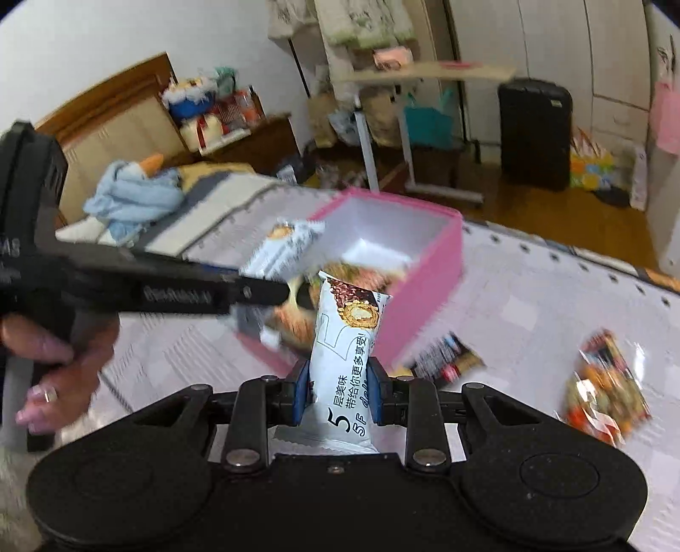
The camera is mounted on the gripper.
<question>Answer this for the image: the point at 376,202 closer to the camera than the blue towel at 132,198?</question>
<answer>yes</answer>
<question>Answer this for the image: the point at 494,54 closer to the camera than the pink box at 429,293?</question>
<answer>no</answer>
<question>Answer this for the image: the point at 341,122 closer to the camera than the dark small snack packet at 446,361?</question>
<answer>no</answer>
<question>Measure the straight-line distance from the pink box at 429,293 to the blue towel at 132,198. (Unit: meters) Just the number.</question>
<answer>0.963</answer>
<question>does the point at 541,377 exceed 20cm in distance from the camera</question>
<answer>yes</answer>
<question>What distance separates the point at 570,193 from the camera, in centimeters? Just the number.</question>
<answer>120.2</answer>
